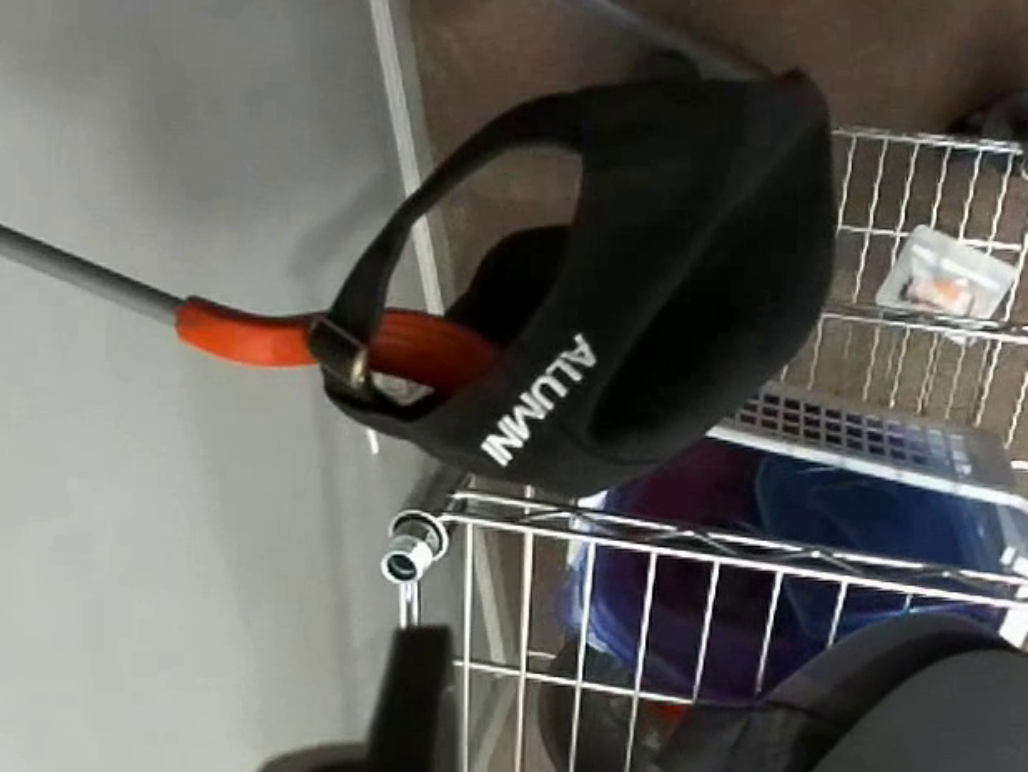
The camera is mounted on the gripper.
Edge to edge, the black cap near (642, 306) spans 4.7 inches.
